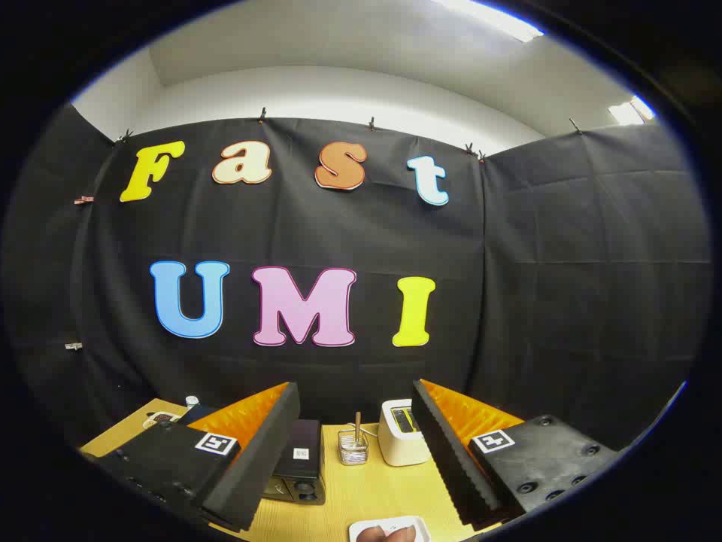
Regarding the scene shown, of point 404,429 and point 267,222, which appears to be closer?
point 404,429

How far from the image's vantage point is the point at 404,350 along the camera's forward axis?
877mm

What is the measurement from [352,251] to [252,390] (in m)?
0.687

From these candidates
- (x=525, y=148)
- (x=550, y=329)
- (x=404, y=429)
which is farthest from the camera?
(x=525, y=148)

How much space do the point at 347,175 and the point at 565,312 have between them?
100.5 centimetres

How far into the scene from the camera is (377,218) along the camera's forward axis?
91.2 cm

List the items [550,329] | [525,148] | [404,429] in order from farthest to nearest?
[525,148]
[550,329]
[404,429]

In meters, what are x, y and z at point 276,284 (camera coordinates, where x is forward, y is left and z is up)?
(0.791, 0.283, -0.049)

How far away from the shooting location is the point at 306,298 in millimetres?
811

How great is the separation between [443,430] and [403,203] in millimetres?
962

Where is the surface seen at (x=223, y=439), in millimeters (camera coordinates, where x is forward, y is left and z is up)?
(59, 51, -71)

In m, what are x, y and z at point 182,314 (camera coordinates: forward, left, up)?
(0.696, 0.635, -0.168)

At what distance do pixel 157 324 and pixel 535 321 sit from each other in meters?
1.421

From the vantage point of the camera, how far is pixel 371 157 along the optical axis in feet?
3.077

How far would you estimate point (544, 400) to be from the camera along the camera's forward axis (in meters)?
0.595

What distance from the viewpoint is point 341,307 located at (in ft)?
2.747

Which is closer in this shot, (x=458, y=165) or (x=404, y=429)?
(x=404, y=429)

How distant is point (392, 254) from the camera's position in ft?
2.981

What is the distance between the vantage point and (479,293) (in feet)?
3.264

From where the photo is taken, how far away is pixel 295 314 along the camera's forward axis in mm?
796

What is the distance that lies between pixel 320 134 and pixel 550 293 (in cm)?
117.0

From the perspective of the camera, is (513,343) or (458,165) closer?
(513,343)

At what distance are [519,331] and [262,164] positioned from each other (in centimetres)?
125.5
